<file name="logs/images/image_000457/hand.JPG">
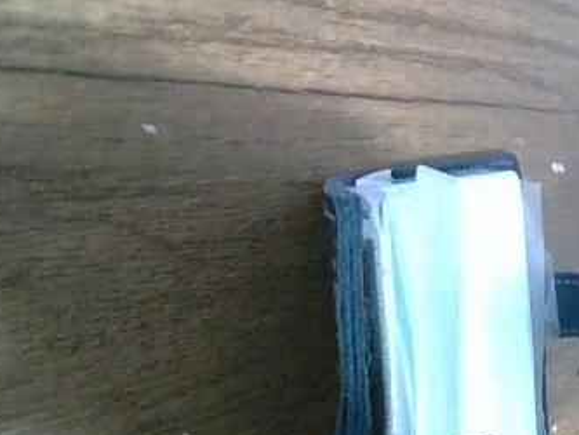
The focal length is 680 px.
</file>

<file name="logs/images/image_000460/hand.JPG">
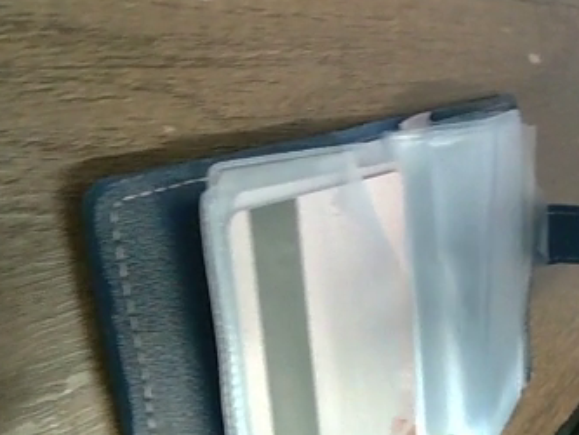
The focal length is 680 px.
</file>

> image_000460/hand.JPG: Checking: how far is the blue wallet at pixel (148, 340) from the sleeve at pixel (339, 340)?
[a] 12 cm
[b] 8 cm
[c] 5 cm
[c]
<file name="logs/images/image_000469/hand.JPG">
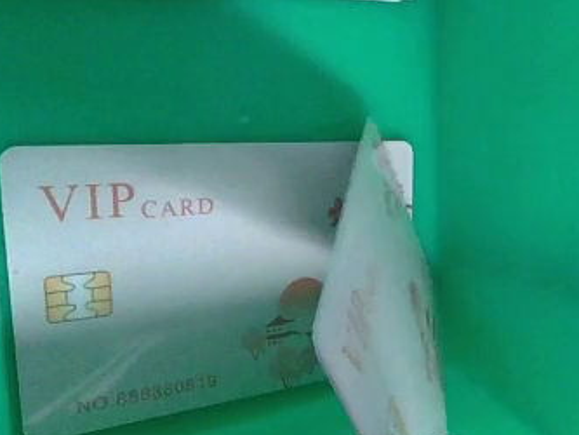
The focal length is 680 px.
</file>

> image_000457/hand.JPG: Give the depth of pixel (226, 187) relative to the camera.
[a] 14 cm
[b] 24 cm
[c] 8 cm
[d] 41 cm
[a]
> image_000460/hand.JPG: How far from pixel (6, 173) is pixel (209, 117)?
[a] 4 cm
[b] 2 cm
[a]
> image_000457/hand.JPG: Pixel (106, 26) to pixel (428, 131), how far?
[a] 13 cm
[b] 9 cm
[b]
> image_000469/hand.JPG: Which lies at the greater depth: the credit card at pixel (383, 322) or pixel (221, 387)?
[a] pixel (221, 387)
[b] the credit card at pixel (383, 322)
[a]
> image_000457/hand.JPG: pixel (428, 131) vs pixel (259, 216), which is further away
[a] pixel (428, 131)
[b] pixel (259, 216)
[a]
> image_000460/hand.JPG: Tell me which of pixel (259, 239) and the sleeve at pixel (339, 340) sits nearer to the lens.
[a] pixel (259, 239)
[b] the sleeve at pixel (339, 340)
[a]
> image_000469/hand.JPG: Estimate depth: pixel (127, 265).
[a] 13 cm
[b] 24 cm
[a]
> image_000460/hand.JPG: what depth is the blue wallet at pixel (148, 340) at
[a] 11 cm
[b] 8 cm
[a]
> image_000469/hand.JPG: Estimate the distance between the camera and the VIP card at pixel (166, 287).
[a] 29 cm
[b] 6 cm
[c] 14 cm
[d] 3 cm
[c]
